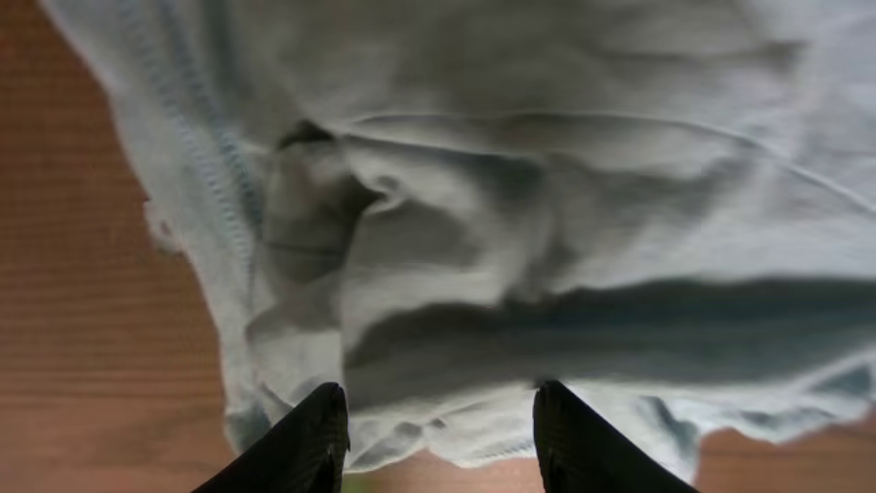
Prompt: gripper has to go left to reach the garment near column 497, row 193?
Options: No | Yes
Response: No

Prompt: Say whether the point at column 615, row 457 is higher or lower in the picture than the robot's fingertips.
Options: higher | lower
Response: lower

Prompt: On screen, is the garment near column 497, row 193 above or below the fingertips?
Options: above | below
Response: above

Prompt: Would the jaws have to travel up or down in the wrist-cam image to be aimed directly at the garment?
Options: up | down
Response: up

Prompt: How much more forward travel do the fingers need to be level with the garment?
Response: 1.6 cm.

